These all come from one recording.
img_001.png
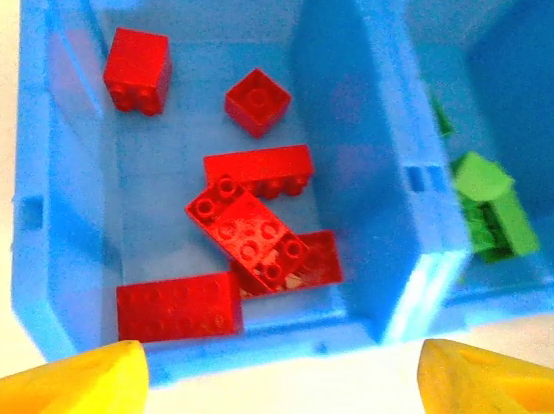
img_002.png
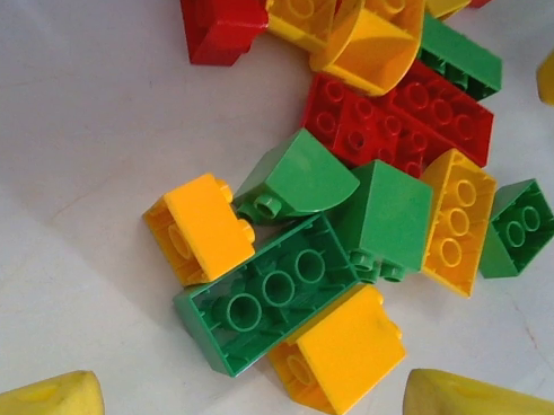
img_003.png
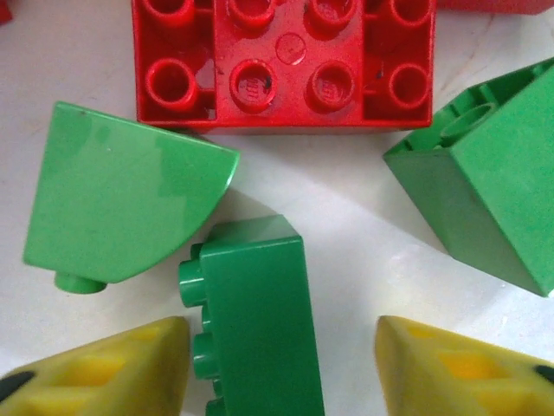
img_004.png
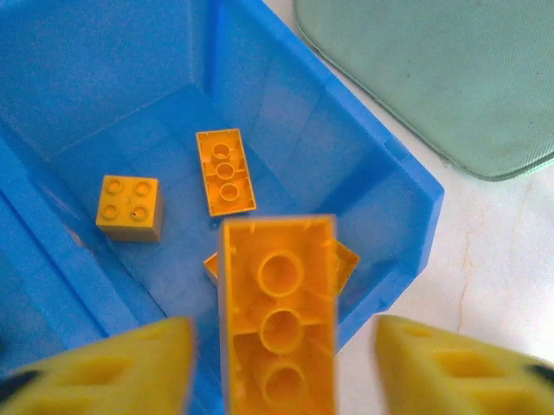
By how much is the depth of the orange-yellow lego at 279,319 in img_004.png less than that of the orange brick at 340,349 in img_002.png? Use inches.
2.8 in
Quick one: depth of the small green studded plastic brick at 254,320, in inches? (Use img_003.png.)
roughly 2.5 in
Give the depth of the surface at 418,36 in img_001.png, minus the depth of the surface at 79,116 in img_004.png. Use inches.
3.6 in
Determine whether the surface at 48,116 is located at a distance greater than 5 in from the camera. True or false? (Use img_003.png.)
false
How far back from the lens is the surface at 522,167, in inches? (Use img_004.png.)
roughly 10.7 in
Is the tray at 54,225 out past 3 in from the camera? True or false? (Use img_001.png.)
true
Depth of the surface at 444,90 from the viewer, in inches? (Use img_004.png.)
roughly 10.6 in
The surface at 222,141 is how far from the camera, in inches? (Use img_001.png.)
roughly 10.5 in
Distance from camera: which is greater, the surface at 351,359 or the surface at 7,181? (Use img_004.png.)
the surface at 351,359
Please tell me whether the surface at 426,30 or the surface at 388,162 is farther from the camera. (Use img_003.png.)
the surface at 388,162
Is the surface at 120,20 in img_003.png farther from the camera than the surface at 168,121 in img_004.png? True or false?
false
